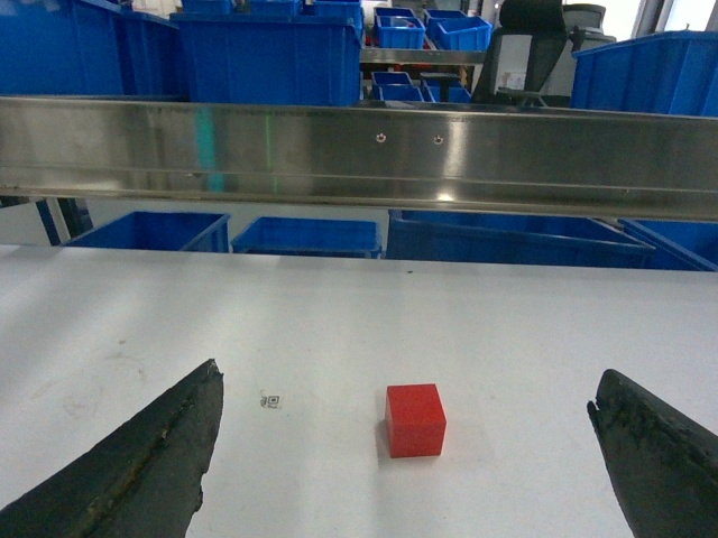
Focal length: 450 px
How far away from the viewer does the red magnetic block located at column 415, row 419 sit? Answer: Close to 29.5 centimeters.
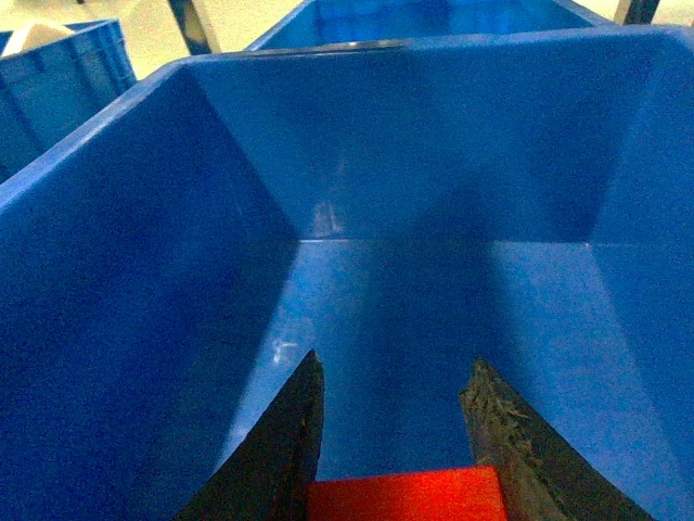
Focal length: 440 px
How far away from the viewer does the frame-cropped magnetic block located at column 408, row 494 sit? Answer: Close to 7.1 centimeters.
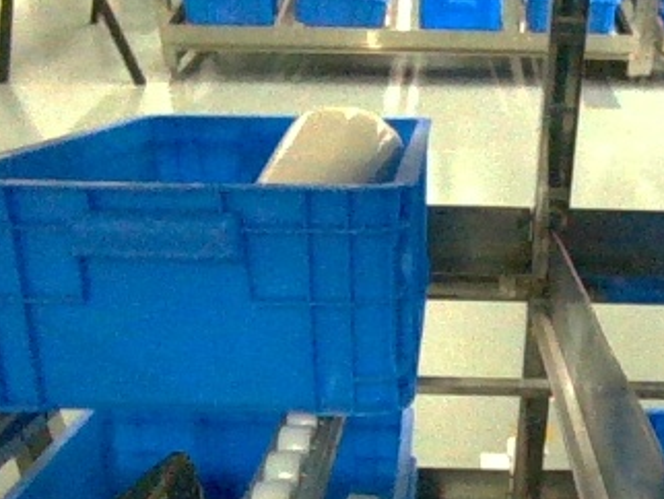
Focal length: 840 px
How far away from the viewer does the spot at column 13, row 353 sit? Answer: Close to 58.4 centimeters.
